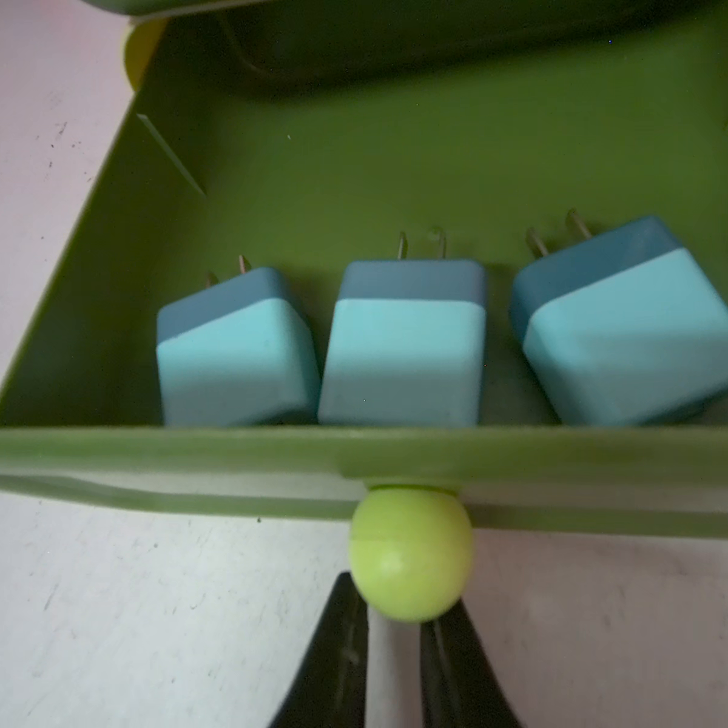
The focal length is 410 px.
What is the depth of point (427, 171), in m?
0.14
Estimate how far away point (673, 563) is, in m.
0.10
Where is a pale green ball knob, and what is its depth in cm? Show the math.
Location: (411, 539)
Edge pixels: (349, 554), (472, 554)
Size in the image = 472 - 349 = 123 px
Real size ≈ 2.1 cm
Distance from the camera = focal length · real size / size in the image = 410 · 2.1 / 123 = 7.0 cm
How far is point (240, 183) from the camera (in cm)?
15.2
